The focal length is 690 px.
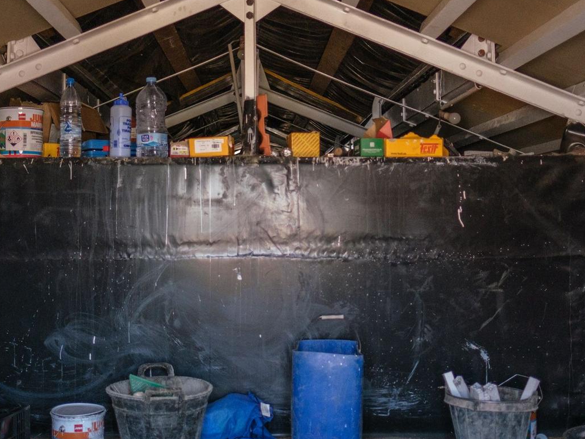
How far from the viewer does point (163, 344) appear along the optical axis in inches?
134

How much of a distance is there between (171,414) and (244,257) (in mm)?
881

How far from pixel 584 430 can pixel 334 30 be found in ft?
8.29

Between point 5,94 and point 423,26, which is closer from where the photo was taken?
point 423,26

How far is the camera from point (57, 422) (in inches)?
115

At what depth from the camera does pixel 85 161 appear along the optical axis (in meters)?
3.37

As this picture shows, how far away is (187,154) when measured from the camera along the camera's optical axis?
11.4 ft

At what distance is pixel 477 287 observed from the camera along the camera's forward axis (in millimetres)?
3484

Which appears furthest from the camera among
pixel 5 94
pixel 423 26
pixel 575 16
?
pixel 5 94

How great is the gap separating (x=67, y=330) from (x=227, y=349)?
2.61 ft

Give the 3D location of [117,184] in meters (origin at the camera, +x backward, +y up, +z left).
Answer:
(-3.39, 0.18, 0.88)

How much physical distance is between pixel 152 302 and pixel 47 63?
1310 mm

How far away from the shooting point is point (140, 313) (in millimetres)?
3394

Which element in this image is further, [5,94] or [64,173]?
[5,94]

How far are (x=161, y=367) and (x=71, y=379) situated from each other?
0.45 metres

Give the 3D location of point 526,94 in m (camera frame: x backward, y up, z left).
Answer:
(-3.42, 0.62, -1.15)

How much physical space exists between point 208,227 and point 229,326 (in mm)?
505

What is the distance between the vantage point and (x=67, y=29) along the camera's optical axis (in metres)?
3.30

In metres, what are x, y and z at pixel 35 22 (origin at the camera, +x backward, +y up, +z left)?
(-3.17, 0.93, 1.22)

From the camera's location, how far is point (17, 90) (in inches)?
161

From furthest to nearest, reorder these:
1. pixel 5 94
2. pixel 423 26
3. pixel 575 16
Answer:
pixel 5 94 > pixel 423 26 > pixel 575 16

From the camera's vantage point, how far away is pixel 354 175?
3.47m
